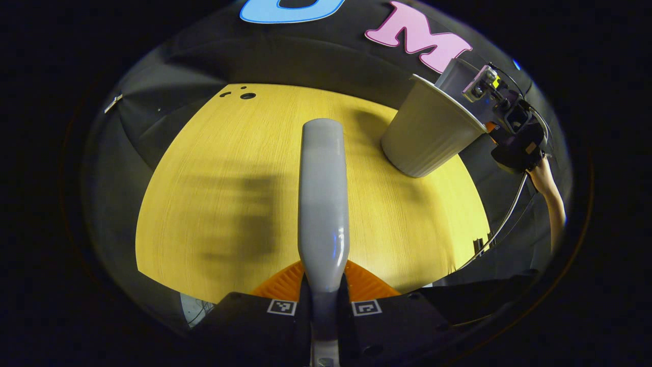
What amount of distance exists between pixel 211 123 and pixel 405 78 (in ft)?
2.18

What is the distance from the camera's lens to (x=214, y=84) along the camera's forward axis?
411 mm

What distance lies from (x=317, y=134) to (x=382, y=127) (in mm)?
445

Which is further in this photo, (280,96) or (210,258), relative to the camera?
(280,96)

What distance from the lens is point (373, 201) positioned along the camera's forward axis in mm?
318

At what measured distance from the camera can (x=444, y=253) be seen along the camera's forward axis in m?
0.29

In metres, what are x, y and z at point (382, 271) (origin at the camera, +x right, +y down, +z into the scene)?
(0.102, 0.172, 0.243)

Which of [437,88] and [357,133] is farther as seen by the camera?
[357,133]

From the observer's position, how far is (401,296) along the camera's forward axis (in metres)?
0.06

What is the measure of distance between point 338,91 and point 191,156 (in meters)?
0.57

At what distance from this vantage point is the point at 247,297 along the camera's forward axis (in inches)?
2.42

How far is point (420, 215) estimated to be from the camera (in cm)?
33.0

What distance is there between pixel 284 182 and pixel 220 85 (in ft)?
1.96

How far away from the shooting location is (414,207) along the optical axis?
1.104 ft

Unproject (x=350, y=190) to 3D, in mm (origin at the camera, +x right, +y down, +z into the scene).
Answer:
(50, 7, 318)

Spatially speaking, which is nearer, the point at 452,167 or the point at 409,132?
the point at 409,132

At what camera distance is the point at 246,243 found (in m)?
0.22

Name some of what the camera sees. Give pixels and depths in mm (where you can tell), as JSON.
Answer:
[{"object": "dustpan", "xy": [453, 78]}, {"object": "grey broom", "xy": [323, 199], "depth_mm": 108}, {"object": "desktop", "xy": [229, 168], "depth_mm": 276}, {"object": "white ribbed garbage bin", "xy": [428, 137], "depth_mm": 275}]
